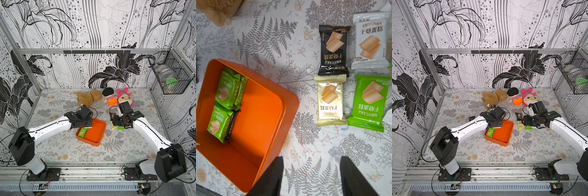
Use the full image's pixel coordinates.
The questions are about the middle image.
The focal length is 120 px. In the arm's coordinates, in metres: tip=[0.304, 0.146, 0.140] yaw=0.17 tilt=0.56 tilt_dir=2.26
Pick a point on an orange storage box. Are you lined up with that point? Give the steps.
Orange storage box: at (255, 118)
Where the gripper would land: (332, 127)
Error right in the image ~ -0.175 m
Error up in the image ~ 0.006 m
Image right, in the arm's axes = (cos(yaw), sin(yaw)) = (cos(0.17), sin(0.17)) = (0.986, 0.169)
Image up, in the arm's axes = (-sin(yaw), cos(yaw)) = (-0.169, 0.986)
Move = error right * image right + error up * image up = -0.175 * (0.986, 0.169) + 0.006 * (-0.169, 0.986) = (-0.174, -0.024) m
Target = tip + move = (0.304, 0.146) + (-0.174, -0.024) = (0.130, 0.122) m
Length of the move = sqrt((-0.174)**2 + (-0.024)**2) = 0.176 m
Lined up (within 0.02 m)? 0.176 >= 0.02, so no
